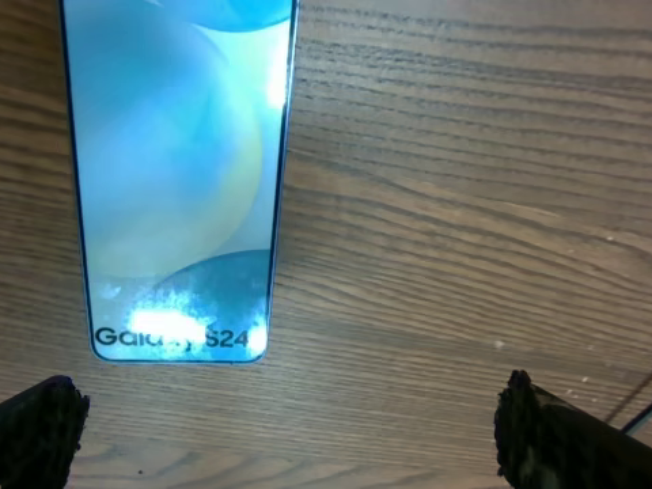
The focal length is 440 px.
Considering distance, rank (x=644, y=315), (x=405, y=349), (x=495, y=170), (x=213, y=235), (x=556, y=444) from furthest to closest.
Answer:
(x=644, y=315)
(x=405, y=349)
(x=495, y=170)
(x=213, y=235)
(x=556, y=444)

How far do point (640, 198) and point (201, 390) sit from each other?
0.23 meters

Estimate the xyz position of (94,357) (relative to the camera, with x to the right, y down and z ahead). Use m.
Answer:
(-0.105, 0.051, 0.192)

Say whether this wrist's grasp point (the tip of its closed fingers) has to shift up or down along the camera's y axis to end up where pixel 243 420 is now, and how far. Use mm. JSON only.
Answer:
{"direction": "down", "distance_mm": 56}

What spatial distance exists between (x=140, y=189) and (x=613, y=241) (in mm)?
215

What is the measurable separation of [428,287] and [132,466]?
177 millimetres

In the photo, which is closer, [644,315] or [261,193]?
[261,193]

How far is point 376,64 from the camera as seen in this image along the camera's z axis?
6.52 inches

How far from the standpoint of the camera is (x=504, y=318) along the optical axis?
226 millimetres

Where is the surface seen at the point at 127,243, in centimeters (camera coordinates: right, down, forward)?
(-7.6, 0.0, 16.4)

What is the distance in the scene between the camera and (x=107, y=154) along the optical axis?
0.492 ft

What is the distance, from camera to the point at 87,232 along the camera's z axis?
0.16m

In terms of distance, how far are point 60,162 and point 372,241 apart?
12.8 cm

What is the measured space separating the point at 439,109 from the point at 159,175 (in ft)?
0.36

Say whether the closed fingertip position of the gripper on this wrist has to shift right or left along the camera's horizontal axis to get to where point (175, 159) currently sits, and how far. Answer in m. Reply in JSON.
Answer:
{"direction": "left", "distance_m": 0.046}

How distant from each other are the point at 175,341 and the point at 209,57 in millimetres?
115

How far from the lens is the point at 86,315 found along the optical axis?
183 millimetres

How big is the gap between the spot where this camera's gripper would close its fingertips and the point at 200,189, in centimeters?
9.4

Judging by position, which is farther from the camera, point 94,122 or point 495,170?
point 495,170

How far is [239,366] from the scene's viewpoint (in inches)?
8.23

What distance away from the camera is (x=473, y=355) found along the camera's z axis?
0.763 ft

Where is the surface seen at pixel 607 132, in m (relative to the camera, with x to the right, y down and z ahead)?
(0.120, -0.048, 0.195)

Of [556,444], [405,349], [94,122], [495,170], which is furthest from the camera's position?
[405,349]

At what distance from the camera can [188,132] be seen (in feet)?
0.50

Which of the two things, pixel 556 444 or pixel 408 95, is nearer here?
pixel 556 444

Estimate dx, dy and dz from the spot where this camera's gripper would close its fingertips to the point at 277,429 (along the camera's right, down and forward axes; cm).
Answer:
(-1.8, 6.3, 13.5)

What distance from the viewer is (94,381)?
197 mm
